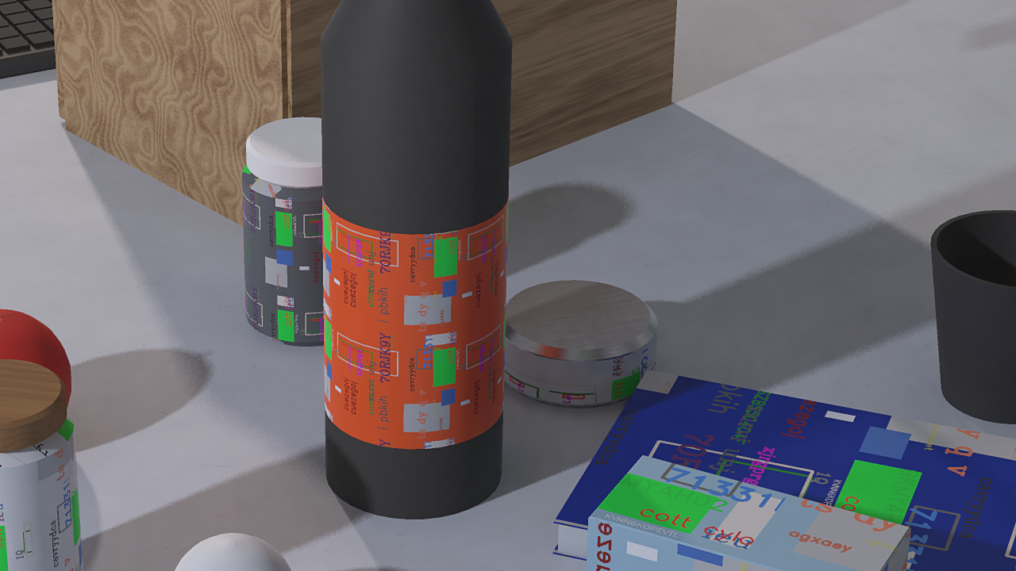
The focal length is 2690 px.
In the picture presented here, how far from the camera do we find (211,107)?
1561mm

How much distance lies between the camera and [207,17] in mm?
1535

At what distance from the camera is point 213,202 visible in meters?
1.590

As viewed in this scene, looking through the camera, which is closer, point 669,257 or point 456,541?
point 456,541

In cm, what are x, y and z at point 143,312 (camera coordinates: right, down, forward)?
(-20.1, 1.5, 148.0)

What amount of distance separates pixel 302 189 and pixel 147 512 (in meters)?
0.202

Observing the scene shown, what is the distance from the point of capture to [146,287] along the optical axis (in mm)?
1506

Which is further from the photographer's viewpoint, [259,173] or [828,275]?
[828,275]

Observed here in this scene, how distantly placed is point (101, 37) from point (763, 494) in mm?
612

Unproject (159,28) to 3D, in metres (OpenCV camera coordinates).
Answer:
(-0.204, -0.151, 1.575)

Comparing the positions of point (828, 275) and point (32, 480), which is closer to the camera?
point (32, 480)

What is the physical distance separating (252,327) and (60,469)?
309 millimetres

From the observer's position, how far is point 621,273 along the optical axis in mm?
1534

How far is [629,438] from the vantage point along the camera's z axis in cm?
133.8

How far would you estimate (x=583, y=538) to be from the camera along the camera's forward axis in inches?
50.00

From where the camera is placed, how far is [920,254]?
1563 millimetres

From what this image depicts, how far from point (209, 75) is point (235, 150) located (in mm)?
45
